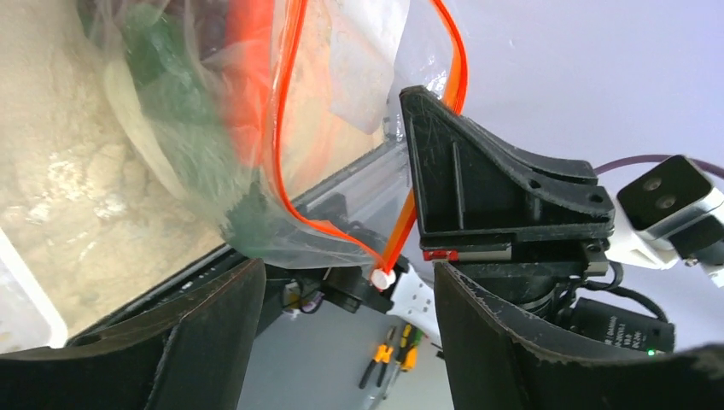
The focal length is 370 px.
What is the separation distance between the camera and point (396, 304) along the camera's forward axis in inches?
16.31

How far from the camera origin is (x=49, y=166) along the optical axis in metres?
0.251

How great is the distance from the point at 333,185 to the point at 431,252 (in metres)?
0.073

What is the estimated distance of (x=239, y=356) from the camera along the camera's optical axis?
0.117 metres

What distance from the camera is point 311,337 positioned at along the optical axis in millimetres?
556

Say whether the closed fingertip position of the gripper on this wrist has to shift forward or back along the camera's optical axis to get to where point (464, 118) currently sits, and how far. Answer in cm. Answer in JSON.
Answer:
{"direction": "forward", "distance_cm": 5.0}

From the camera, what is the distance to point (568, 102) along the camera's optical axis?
49.7 centimetres

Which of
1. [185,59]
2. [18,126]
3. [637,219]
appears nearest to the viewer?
[185,59]

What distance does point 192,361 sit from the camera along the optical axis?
8.5 cm

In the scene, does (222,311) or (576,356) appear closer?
(576,356)

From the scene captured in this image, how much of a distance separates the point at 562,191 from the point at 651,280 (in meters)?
0.512

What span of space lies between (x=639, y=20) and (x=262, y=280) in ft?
1.672

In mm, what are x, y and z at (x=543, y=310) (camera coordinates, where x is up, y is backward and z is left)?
(-63, -223, -108)

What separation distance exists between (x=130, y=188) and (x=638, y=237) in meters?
0.361

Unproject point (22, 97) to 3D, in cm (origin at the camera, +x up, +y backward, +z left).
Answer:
(6.9, -23.2, 21.8)

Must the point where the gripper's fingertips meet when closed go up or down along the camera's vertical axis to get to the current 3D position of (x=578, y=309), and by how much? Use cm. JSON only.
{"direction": "down", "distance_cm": 4.1}

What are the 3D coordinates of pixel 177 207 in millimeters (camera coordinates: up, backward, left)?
(-1, -336, 174)

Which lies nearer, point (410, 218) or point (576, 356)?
point (576, 356)

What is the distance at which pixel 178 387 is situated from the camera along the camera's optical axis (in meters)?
0.079

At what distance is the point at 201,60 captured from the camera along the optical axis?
0.590ft

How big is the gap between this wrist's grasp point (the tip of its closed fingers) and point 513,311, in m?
0.071

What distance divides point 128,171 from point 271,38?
0.679ft

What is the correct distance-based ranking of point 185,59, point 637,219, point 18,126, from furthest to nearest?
1. point 18,126
2. point 637,219
3. point 185,59

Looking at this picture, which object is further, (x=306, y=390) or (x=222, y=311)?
(x=306, y=390)

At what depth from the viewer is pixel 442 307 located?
5.03 inches

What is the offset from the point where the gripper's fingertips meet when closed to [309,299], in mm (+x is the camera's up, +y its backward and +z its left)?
(-106, -370, 73)

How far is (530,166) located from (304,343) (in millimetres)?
448
